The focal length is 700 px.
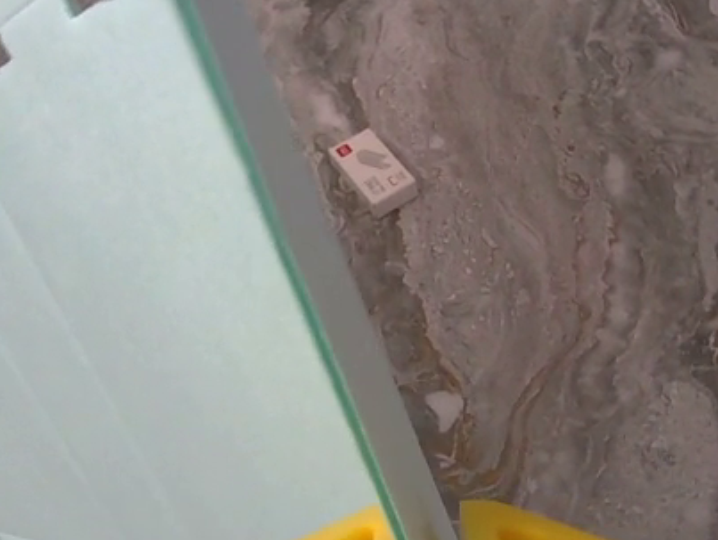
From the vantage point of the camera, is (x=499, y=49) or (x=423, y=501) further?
(x=499, y=49)

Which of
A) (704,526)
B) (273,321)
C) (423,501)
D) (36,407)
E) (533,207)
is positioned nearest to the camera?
(423,501)

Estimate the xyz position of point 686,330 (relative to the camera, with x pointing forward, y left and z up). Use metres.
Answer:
(0.349, -0.172, -0.032)

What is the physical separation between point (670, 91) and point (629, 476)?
260 millimetres

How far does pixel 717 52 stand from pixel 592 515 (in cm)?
32.8

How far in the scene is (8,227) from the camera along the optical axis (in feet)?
0.51

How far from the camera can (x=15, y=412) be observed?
20.3 centimetres

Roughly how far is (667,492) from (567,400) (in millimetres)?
63

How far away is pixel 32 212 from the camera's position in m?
0.15

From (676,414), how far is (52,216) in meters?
0.30

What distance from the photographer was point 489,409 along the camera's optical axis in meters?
0.35

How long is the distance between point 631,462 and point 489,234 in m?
0.15

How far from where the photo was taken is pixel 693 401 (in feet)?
1.08

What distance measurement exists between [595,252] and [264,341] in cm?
31.3

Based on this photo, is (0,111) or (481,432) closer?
(0,111)

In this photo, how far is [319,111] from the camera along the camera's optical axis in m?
0.48

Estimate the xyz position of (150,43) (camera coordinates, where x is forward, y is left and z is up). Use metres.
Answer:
(0.097, 0.028, 0.031)

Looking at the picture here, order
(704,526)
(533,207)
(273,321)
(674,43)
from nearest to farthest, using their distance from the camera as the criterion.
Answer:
(273,321) → (704,526) → (533,207) → (674,43)

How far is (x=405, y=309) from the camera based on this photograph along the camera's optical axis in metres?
0.39

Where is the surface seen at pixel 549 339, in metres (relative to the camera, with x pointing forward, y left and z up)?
(0.361, -0.101, -0.037)

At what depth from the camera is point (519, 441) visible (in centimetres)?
33.5

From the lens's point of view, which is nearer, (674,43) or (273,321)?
(273,321)

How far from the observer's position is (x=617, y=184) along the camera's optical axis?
407 mm
